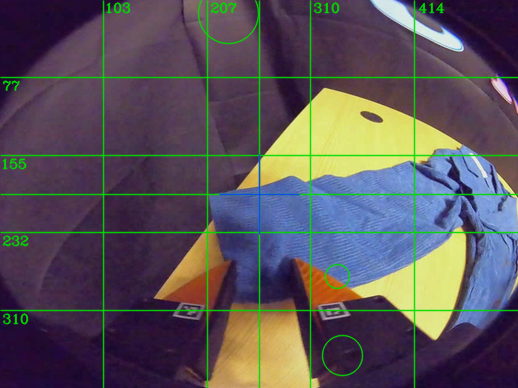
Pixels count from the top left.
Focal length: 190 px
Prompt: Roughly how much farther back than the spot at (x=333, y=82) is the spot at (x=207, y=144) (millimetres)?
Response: 172 mm.

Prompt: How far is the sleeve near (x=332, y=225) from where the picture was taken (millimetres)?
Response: 179 mm.

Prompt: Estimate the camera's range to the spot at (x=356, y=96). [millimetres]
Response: 406 mm.

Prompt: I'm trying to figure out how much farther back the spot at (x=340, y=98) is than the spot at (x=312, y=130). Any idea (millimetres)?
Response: 91 mm.

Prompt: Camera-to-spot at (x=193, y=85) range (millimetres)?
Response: 422 mm.

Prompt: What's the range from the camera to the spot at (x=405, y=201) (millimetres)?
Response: 190 mm.

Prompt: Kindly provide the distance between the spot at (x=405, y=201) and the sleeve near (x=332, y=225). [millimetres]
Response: 117 mm.

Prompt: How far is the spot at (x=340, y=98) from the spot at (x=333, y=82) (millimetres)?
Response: 71 mm.

